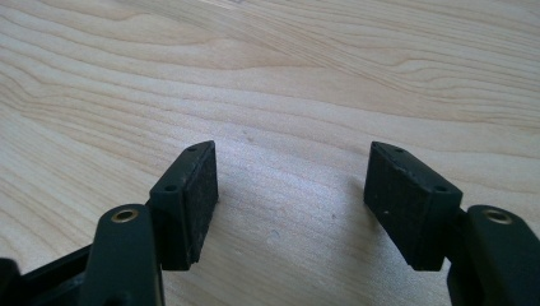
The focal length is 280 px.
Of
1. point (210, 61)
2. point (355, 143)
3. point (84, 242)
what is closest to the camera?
point (84, 242)

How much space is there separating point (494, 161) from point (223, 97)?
0.123 m

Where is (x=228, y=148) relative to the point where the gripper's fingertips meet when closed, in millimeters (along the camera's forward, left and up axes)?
(7, 26, 8)

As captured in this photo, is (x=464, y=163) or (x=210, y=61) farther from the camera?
(x=210, y=61)

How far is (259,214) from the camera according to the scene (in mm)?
105

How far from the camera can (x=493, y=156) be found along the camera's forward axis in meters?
0.118

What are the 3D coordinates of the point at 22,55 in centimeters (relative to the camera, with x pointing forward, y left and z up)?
(14.5, 13.0, 5.1)

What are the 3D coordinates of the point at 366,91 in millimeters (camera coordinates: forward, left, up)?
(135, -47, 30)

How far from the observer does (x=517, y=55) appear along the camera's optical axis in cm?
14.7

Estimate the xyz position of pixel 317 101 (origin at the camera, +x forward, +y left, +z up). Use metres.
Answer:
(0.131, -0.023, 0.024)

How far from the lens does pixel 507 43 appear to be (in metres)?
0.152

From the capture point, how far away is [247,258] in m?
0.098

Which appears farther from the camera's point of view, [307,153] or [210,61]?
[210,61]

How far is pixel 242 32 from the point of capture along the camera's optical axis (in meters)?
0.155

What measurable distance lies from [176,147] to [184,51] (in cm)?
5.9

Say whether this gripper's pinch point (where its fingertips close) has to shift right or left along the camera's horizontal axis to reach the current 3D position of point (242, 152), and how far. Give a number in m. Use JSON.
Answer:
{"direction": "left", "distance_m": 0.020}

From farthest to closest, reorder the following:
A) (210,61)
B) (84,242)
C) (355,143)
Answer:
1. (210,61)
2. (355,143)
3. (84,242)

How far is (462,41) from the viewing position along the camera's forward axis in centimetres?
15.2

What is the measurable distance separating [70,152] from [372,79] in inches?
5.62

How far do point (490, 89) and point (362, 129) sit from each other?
7.2cm

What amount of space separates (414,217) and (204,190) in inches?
2.26

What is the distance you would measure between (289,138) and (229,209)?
40 millimetres

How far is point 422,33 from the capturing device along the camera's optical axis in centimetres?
15.5

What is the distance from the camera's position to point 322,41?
152 mm

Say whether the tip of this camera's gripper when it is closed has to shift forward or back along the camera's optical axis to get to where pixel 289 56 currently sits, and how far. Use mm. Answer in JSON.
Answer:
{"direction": "forward", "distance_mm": 33}

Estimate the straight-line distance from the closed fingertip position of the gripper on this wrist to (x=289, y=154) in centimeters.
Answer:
0.8
